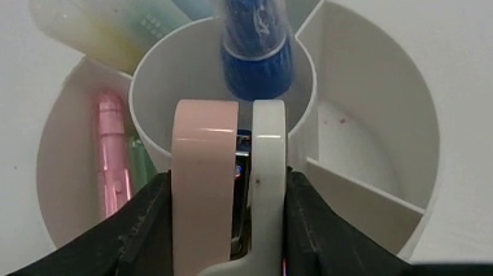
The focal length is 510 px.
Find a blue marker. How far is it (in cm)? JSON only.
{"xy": [257, 64], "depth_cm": 15.5}
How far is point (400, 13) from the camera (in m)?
0.343
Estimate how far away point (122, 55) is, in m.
0.194
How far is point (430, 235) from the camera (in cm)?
25.4
